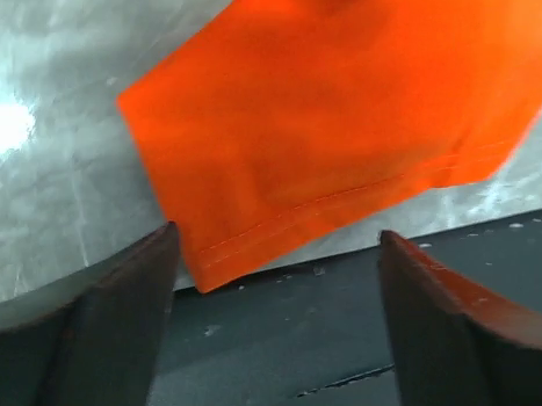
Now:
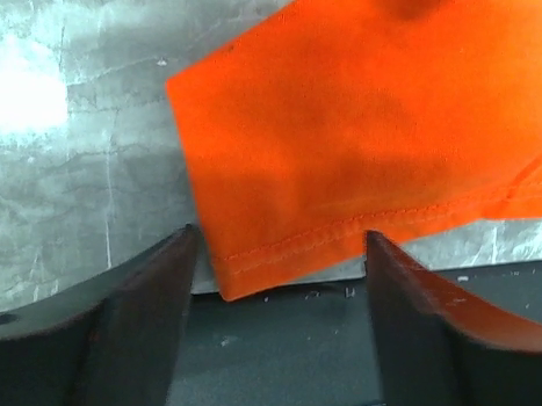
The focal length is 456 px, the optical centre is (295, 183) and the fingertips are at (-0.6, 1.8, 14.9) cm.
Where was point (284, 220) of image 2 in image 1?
[246, 211]
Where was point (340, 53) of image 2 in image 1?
[273, 53]
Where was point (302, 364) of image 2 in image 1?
[284, 344]
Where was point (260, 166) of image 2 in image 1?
[216, 165]
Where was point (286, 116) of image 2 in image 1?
[232, 117]
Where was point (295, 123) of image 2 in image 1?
[241, 123]
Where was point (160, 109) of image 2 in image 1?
[115, 124]
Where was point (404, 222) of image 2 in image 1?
[359, 199]
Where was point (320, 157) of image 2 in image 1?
[270, 151]
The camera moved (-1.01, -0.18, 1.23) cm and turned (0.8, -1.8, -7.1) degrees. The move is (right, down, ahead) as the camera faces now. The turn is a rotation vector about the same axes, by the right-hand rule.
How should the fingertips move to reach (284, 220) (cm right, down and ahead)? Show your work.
In image 1: (246, 211)
Lens distortion: small
With the camera's turn undone = (246, 211) rotated by (-0.8, 1.8, 7.1) degrees = (257, 212)
Parallax in x = 257 - 284 = -27 px
Pixels from centre = 257 - 295 = -38 px
Depth = (focal length × move right - pixels from centre × move ahead) / parallax = (456 × (-1.01) - (-38) × 1.23) / (-27) = (-460.56 - (-46.74)) / (-27) = -413.82 / (-27) = 15.3 cm
Right of the camera = (x - centre x) × depth / focal length = (284 - 295) × 15.3 / 456 = -0.4 cm
Down from the camera = (y - centre y) × depth / focal length = (220 - 183) × 15.3 / 456 = 1.2 cm
Offset = (right, down, depth) - fingertips = (-0.4, 1.2, 15.3) - (-0.6, 1.8, 14.9) = (0.2, -0.6, 0.4) cm
If I closed now, would that point be between the fingertips? maybe
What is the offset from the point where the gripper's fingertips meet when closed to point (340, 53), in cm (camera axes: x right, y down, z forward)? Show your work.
In image 1: (273, 53)
Lens distortion: small
With the camera's turn undone = (273, 53) rotated by (-0.8, 1.8, 7.1) degrees = (303, 59)
Parallax in x = 303 - 340 = -37 px
Pixels from centre = 303 - 295 = 8 px
Depth = (focal length × move right - pixels from centre × move ahead) / parallax = (456 × (-1.01) - 8 × 1.23) / (-37) = (-460.56 - 9.84) / (-37) = -470.4 / (-37) = 12.7 cm
Right of the camera = (x - centre x) × depth / focal length = (340 - 295) × 12.7 / 456 = 1.3 cm
Down from the camera = (y - centre y) × depth / focal length = (53 - 183) × 12.7 / 456 = -3.6 cm
Offset = (right, down, depth) - fingertips = (1.3, -3.6, 12.7) - (-0.6, 1.8, 14.9) = (1.9, -5.4, -2.2) cm
If I closed now, would that point be between the fingertips? no
